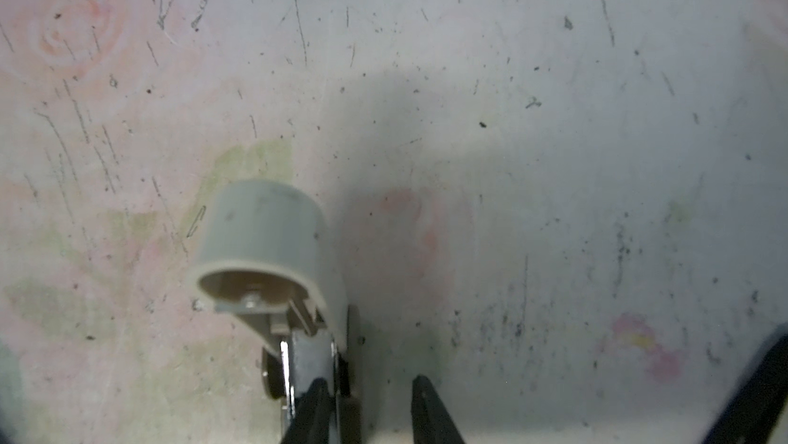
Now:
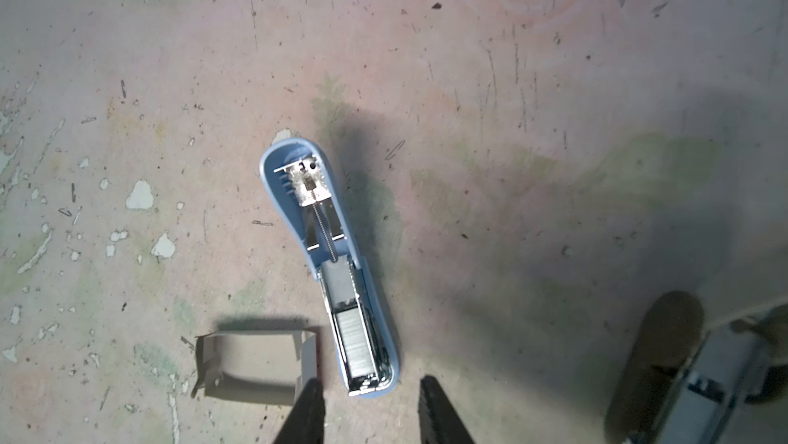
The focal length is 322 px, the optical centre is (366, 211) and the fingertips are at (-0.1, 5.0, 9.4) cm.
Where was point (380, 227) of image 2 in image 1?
out of view
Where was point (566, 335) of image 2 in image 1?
[226, 396]
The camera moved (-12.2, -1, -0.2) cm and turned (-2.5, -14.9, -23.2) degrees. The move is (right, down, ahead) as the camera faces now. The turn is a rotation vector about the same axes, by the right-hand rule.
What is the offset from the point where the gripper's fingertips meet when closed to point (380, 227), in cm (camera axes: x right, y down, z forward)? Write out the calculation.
Same point in image 1: out of view, so can't triangulate
Depth by eye ≈ 15.7 cm
Right of the camera = (x - centre x) · depth / focal length = (380 - 366) · 15.7 / 322 = 0.7 cm
Down from the camera = (y - centre y) · depth / focal length = (227 - 211) · 15.7 / 322 = 0.8 cm
Offset = (right, down, depth) - fingertips = (0.7, 0.8, 15.7) - (-0.1, 5.0, 9.4) = (0.8, -4.2, 6.3) cm
Between the fingers? no
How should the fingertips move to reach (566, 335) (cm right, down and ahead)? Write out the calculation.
Same point in image 1: (226, 396)
Lens distortion: small
Corrected for the turn = (226, 396) rotated by (2.5, 14.9, 23.2) degrees = (267, 316)
Parallax in x = 267 - 566 = -299 px
Pixels from centre = 267 - 366 = -99 px
Depth = (focal length · move right - pixels from centre · move ahead) / parallax = (322 · (-12.2) - (-99) · (-0.2)) / (-299) = (-3928.4 - 19.8) / (-299) = -3948.2 / (-299) = 13.2 cm
Right of the camera ≈ 8.2 cm
Down from the camera ≈ 4.7 cm
Offset = (right, down, depth) - fingertips = (8.2, 4.7, 13.2) - (-0.1, 5.0, 9.4) = (8.3, -0.3, 3.8) cm
Between the fingers? no
